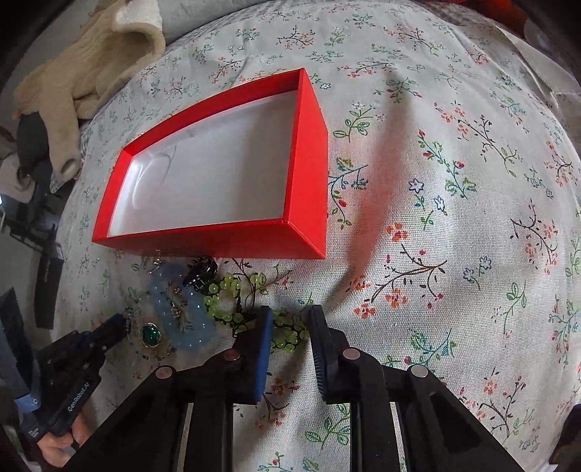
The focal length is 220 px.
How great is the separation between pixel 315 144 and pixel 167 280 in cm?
14.7

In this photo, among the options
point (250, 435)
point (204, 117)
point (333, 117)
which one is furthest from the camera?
point (333, 117)

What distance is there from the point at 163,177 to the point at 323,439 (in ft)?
0.666

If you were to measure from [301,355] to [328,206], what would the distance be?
0.089 metres

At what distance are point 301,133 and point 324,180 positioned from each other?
0.042 metres

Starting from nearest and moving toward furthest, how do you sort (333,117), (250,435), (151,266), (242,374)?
(242,374), (250,435), (333,117), (151,266)

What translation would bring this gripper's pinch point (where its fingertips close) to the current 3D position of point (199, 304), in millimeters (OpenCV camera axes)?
(-59, -6, 1)

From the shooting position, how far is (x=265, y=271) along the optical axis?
13.0 centimetres

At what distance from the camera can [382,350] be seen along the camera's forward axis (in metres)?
0.105

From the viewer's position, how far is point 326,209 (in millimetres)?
128

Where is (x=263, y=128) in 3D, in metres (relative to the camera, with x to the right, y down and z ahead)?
(-0.015, -0.070, 0.108)

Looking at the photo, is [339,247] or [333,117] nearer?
[339,247]

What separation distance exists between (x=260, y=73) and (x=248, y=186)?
20.6 centimetres

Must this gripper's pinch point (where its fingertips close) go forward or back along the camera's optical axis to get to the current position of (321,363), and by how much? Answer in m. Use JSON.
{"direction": "back", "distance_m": 0.052}

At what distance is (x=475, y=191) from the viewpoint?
105mm

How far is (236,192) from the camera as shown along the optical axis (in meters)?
0.107

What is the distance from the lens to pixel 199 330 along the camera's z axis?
131 mm

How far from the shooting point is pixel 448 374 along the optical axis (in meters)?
0.089

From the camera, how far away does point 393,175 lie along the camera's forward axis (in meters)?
0.118

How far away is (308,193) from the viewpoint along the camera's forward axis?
0.297 ft

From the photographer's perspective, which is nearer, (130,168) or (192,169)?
(192,169)

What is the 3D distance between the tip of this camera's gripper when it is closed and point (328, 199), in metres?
0.075

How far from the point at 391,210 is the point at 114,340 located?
24.5 centimetres

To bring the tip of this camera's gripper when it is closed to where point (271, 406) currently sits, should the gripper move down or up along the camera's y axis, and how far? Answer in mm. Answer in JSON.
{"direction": "down", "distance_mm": 50}

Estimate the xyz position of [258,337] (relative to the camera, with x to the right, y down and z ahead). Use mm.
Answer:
(-14, 34, 90)

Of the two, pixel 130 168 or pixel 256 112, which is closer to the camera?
pixel 256 112

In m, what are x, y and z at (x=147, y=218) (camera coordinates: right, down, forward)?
(-0.103, -0.027, 0.136)
